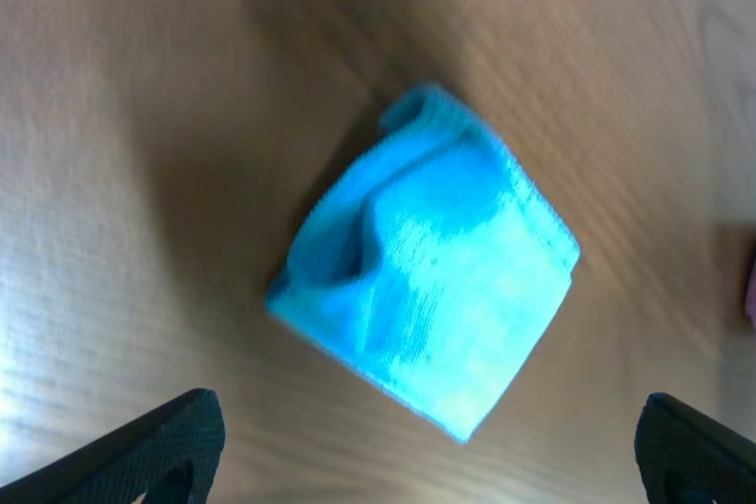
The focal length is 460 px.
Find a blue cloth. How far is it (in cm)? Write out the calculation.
Position in the image: (423, 284)
Opposite edges: (358, 373), (510, 153)
Size in the image = √((510 − 358)² + (373 − 153)²) = 267 px
Actual size ≈ 12.1 cm
Distance from the camera = focal length × actual size / size in the image = 460 × 12.1 / 267 = 20.8 cm
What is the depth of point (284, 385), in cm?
21.7
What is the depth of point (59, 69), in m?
0.155
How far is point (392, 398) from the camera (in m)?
0.254
